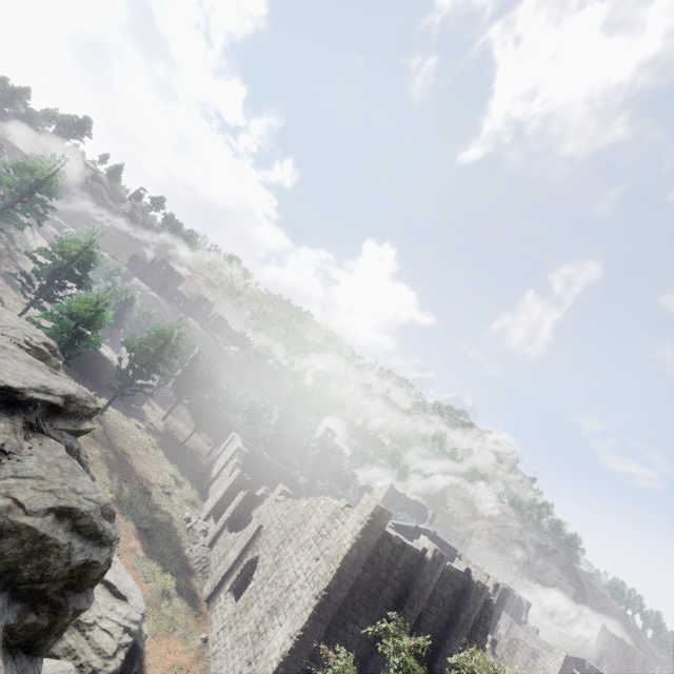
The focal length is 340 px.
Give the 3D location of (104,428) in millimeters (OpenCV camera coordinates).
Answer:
(-21382, 8388, 31031)

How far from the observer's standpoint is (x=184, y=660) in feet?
59.2

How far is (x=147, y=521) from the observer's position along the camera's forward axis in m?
25.7

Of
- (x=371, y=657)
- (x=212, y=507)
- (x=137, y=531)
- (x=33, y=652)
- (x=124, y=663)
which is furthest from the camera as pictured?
(x=212, y=507)

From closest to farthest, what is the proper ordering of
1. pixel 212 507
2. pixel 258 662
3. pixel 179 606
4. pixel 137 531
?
pixel 258 662 → pixel 179 606 → pixel 137 531 → pixel 212 507

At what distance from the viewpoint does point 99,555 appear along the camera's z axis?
21.2 feet

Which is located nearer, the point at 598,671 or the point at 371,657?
the point at 371,657

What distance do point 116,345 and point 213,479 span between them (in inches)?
1747

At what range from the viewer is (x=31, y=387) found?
25.3ft

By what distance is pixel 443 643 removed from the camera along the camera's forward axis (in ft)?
64.0

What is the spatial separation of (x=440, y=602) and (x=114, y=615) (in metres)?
16.9

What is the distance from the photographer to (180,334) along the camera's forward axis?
35.2 m

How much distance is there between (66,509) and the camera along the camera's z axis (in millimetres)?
6129

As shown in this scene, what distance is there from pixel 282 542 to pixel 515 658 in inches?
1318

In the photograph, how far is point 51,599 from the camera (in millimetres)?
5949

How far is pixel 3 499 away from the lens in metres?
5.31

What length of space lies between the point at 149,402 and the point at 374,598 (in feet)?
162

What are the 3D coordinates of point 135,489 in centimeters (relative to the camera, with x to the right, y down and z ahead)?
(-1623, 1225, 2712)

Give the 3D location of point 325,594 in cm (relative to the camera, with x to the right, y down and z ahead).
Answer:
(-54, 1255, 1642)

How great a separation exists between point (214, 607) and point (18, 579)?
73.5ft

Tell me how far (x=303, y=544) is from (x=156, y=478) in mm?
18863

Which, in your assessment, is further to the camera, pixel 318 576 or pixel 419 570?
pixel 419 570

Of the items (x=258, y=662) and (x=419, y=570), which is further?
(x=419, y=570)
